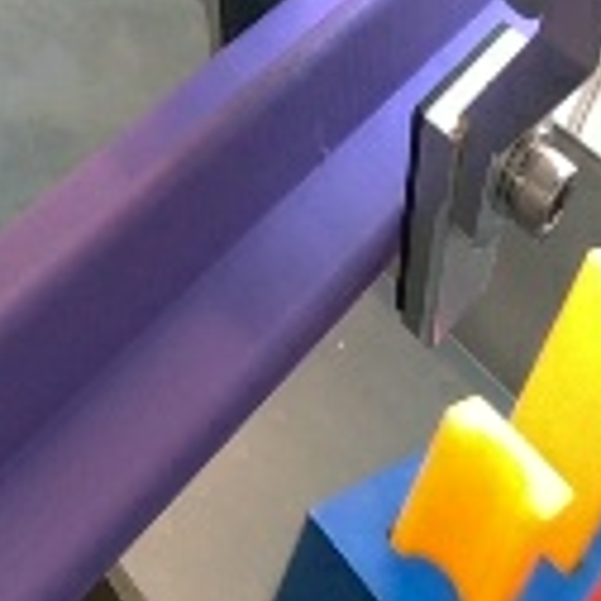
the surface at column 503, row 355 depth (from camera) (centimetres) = 58.6
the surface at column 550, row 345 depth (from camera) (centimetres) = 33.9
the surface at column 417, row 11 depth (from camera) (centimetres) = 14.4
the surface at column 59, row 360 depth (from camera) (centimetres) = 10.8
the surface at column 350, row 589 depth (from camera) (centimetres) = 28.4
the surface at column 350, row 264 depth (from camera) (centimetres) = 12.5
